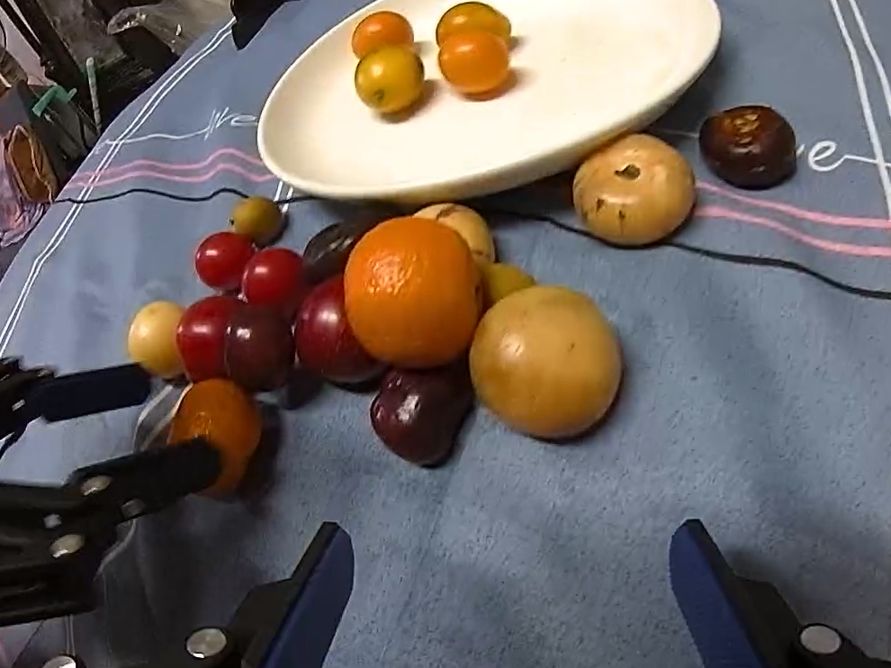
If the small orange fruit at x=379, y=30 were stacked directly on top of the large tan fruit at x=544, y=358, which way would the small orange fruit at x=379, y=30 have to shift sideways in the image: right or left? right
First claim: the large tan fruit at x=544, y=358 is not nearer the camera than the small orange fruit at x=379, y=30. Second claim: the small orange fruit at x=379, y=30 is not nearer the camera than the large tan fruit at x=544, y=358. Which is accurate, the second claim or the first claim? the second claim
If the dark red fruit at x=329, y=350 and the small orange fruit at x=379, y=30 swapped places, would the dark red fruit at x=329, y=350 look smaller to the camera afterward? yes
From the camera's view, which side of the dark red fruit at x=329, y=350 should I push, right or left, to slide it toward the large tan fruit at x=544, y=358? left
